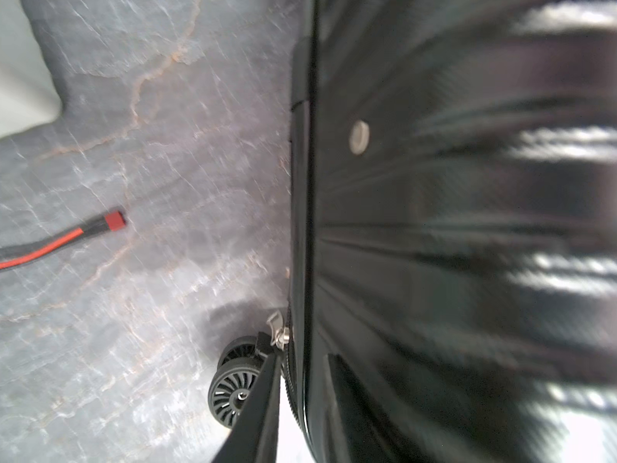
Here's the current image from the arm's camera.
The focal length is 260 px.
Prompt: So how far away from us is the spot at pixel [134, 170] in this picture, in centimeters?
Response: 21.4cm from the camera.

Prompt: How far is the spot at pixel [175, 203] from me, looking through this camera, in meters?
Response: 0.223m or so.

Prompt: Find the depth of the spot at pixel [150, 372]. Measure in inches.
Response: 8.7in from the camera.

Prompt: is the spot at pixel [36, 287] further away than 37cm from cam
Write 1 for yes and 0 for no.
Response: 0

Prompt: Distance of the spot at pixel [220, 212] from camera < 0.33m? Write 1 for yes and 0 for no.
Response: 1

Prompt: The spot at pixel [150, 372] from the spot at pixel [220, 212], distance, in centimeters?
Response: Close to 14.2cm.

